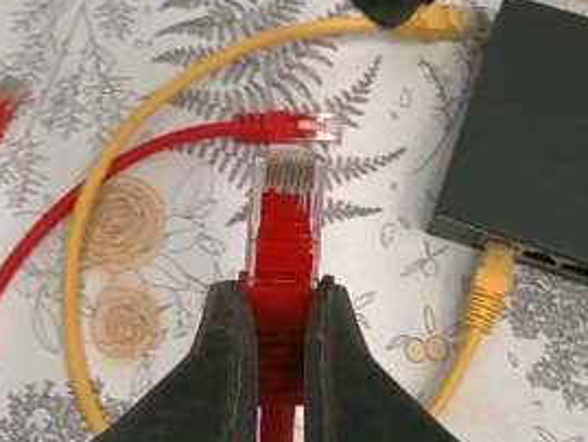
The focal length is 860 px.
Prompt: I want to know how far the surface at (x=101, y=254) is from the camera. In cm, please. Round it. Answer in JSON.
Response: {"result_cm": 34}

Prompt: How far is the surface at (x=40, y=195) from me, looking through this camera in cm? Round it. Answer in JSON.
Response: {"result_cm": 35}

Prompt: Find the depth of the surface at (x=53, y=176). In cm, please. Round it. Answer in JSON.
Response: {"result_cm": 35}

